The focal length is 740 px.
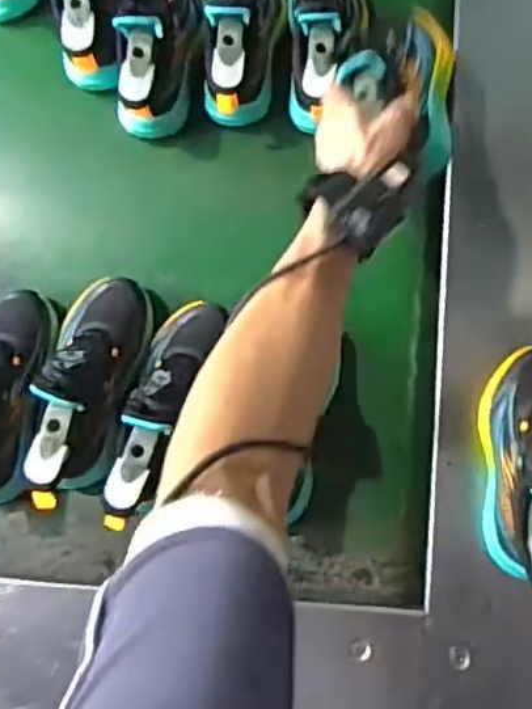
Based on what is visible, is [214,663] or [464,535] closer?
[214,663]

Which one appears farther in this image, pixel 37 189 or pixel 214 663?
pixel 37 189

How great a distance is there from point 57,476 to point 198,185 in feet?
1.007

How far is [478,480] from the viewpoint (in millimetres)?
668

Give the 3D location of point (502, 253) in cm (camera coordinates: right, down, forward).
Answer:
(22.7, -9.6, 68.9)

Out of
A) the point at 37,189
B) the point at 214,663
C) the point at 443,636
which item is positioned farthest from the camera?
the point at 37,189

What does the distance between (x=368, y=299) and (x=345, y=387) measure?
88 mm

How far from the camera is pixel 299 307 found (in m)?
0.425

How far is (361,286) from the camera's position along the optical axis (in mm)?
715

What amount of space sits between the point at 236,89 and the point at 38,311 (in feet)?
0.919

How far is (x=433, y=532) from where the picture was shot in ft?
2.199

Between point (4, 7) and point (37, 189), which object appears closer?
point (4, 7)

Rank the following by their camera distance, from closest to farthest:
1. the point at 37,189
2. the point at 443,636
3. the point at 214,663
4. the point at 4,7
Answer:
the point at 214,663 → the point at 443,636 → the point at 4,7 → the point at 37,189

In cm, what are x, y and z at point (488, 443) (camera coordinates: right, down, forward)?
(19.7, 7.8, 65.4)

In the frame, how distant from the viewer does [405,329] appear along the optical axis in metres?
0.730

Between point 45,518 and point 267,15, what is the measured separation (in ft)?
1.729

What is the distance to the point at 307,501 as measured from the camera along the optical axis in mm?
685

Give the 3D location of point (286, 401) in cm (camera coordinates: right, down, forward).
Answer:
(1.2, 2.5, 40.5)

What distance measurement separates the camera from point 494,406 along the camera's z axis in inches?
25.48

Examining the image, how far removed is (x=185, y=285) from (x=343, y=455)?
0.225 metres

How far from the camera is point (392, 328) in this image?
2.380 feet

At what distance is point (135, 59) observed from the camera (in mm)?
666
